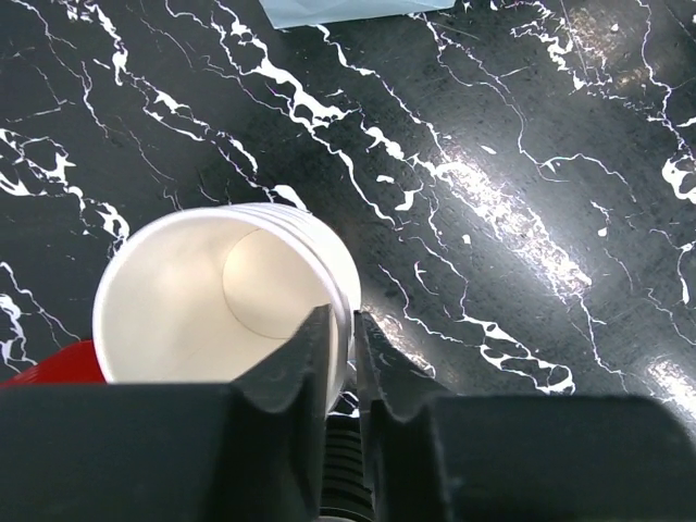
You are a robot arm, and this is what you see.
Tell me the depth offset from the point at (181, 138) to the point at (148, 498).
-25.3cm

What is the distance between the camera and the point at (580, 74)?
26.4cm

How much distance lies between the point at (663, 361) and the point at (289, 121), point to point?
31.0cm

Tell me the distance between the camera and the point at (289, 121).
27.6cm

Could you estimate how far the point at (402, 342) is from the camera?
30.3cm

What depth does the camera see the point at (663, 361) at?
29.9cm

